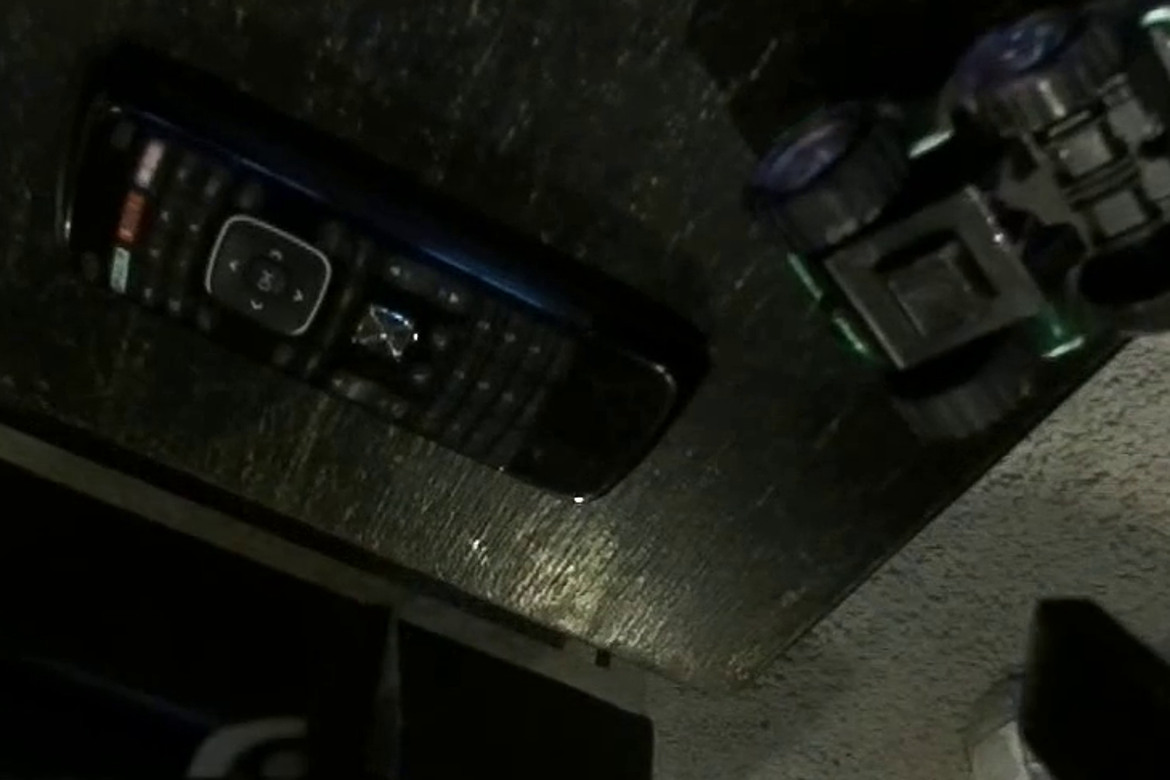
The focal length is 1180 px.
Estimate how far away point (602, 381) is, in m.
0.275
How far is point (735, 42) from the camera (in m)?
0.235
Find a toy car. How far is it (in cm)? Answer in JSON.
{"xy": [1018, 215], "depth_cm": 20.7}
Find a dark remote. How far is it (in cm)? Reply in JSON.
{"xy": [239, 223], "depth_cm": 26.0}
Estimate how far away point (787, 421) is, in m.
0.298
